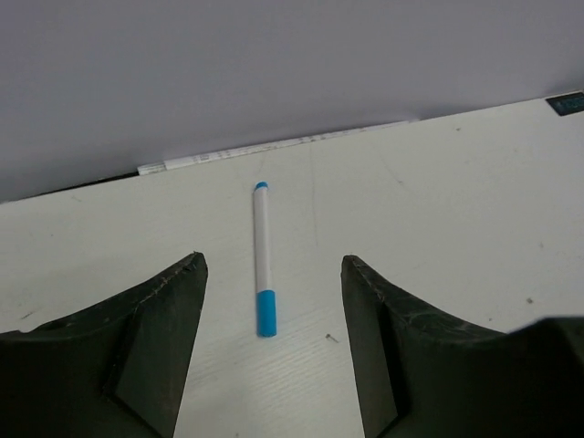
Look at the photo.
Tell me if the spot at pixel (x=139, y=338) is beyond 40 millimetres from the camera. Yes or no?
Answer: yes
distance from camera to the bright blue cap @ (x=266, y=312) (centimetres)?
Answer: 25 centimetres
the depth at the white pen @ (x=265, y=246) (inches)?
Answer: 11 inches
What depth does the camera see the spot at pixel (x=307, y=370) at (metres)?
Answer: 0.25 metres
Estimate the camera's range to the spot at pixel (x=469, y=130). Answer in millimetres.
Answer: 430 millimetres
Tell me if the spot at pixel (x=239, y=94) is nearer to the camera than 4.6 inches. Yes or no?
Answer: no
